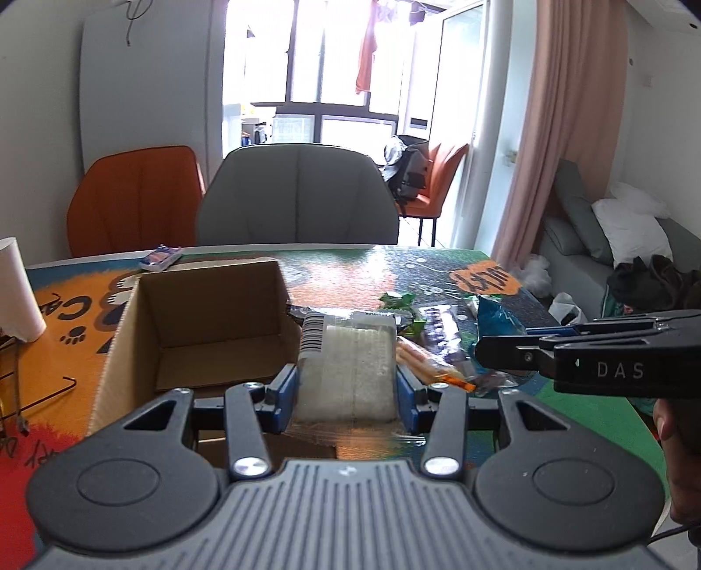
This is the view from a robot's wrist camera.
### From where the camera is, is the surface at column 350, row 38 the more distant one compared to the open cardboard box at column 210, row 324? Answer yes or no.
yes

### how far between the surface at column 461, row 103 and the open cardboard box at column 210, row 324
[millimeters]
2229 mm

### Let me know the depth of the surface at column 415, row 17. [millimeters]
2053 mm

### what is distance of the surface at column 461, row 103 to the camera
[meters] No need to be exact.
1.87 m

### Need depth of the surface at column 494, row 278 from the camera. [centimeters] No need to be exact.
58 cm

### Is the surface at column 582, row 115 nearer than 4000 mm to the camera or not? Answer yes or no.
yes

